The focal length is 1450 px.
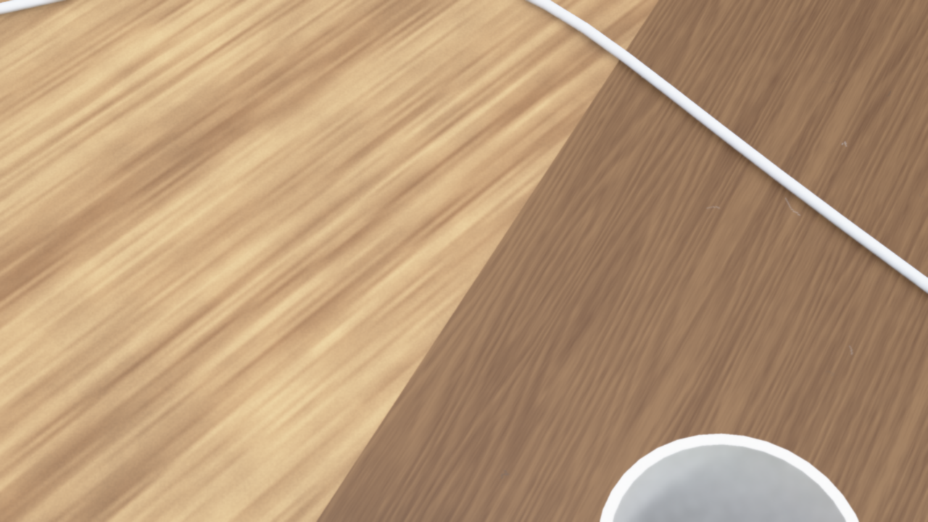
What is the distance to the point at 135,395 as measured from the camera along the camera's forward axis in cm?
51.3

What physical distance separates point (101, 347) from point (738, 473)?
0.793ft

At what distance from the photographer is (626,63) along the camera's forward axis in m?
0.60

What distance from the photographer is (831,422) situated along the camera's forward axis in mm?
511

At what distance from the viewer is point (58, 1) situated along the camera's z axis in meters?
0.62

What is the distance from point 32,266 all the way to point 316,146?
0.388 feet

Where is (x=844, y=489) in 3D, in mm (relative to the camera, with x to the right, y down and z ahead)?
(130, 78, 496)

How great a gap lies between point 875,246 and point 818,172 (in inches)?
1.66

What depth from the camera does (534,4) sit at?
0.62 metres

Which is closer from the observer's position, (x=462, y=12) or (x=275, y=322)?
(x=275, y=322)

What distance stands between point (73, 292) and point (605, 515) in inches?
9.78

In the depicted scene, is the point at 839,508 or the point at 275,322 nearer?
the point at 839,508

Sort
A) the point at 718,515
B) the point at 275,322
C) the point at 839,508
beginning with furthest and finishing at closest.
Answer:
the point at 275,322 → the point at 718,515 → the point at 839,508

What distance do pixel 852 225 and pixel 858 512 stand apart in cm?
11.9

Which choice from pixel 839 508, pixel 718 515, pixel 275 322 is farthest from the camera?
pixel 275 322

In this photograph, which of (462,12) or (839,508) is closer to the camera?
(839,508)

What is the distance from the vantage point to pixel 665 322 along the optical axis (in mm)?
534

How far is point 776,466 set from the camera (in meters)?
0.39

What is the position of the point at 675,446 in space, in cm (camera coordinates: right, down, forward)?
(5.6, 5.0, 38.8)

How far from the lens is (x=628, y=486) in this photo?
381mm

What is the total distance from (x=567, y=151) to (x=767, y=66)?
98 mm

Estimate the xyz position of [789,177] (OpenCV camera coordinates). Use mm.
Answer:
(127, -32, 568)

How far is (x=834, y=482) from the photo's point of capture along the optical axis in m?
0.50
